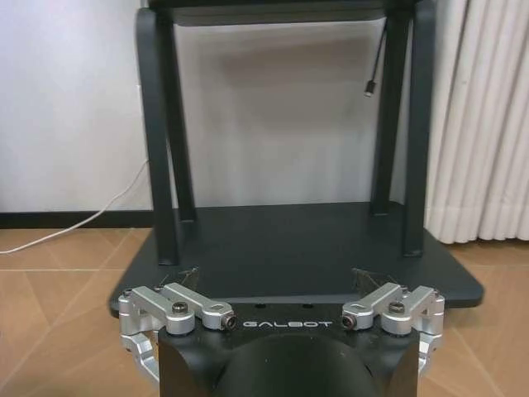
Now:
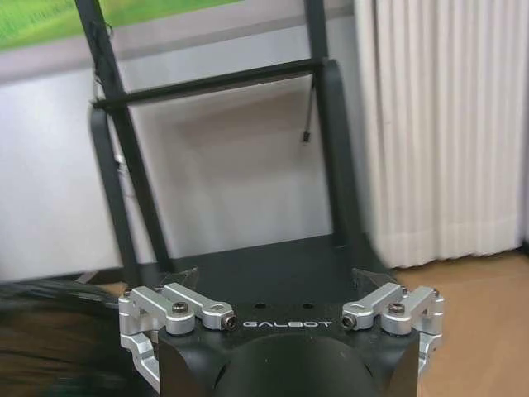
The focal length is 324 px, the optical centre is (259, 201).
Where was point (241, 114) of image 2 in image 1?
[294, 55]
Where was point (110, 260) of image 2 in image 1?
[122, 202]
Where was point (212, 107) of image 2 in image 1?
[263, 42]
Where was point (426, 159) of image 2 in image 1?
[493, 129]
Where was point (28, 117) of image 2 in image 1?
[47, 24]
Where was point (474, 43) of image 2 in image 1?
out of view
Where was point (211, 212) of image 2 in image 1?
[241, 162]
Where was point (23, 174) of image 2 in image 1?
[35, 92]
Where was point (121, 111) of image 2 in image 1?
[166, 27]
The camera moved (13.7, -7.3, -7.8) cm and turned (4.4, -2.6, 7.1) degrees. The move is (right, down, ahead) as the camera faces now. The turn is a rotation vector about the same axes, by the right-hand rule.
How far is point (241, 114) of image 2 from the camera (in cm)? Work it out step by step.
In image 1: (294, 55)
Lens distortion: small
Without the rotation = (294, 55) rotated by (-4.4, 2.6, -7.1) degrees = (291, 79)
Shift in x = 291 − 241 = 50 px
Pixels from centre = 291 − 259 = 32 px
Depth = (focal length × move right − pixels from centre × move ahead) / shift = (324 × 13.7 − 32 × (-7.8)) / 50 = (4438.8 − (-249.6)) / 50 = 4688.4 / 50 = 93.8 cm
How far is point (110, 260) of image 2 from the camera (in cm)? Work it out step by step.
In image 1: (122, 202)
Lens distortion: small
Without the rotation = (122, 202) rotated by (-4.4, 2.6, -7.1) degrees = (141, 242)
Shift in x = 141 − 110 = 31 px
Pixels from centre = 141 − 259 = -118 px
Depth = (focal length × move right − pixels from centre × move ahead) / shift = (324 × 13.7 − (-118) × (-7.8)) / 31 = (4438.8 − 920.4) / 31 = 3518.4 / 31 = 113.5 cm
